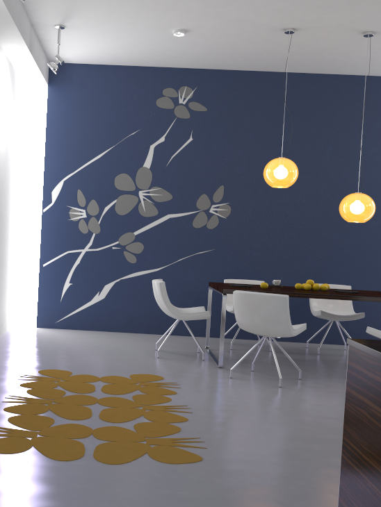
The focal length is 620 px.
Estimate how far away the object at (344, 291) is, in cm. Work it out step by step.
Opposite edges: (334, 290), (358, 291)
True size ≈ 24.9 cm
Size in the image = √((358 − 334)² + (291 − 290)²) = 24 px
Distance from the camera = focal length × true size / size in the image = 620 × 24.9 / 24 = 643.2 cm
